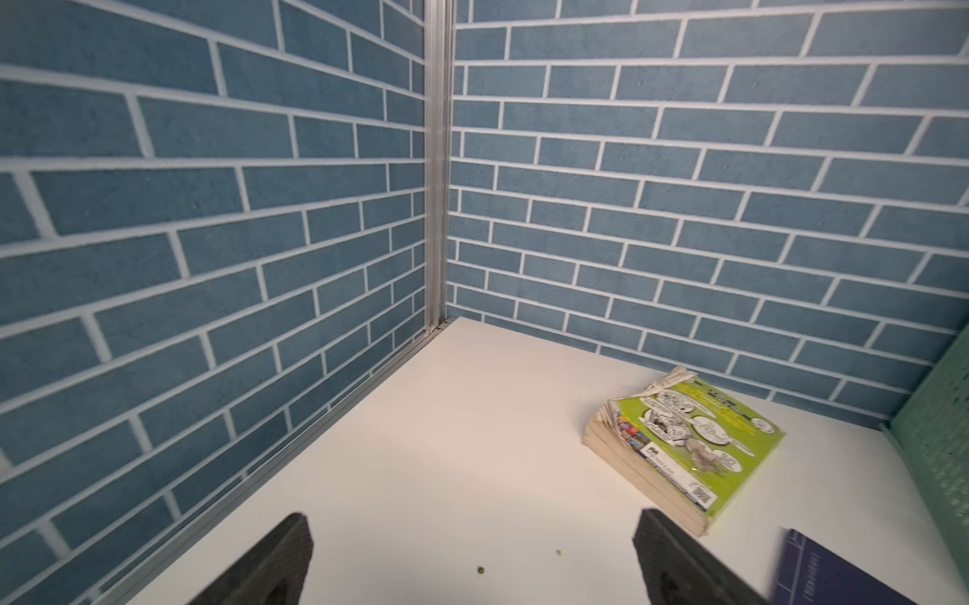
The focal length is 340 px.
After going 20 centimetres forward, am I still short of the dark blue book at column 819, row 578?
No.
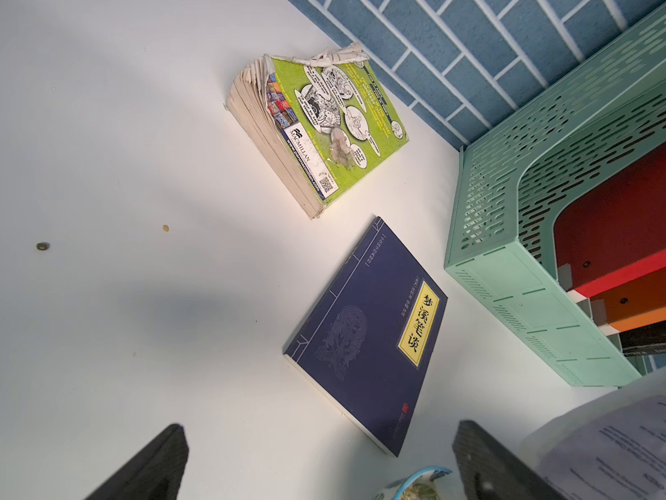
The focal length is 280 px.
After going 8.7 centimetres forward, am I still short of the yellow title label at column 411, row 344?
Yes.
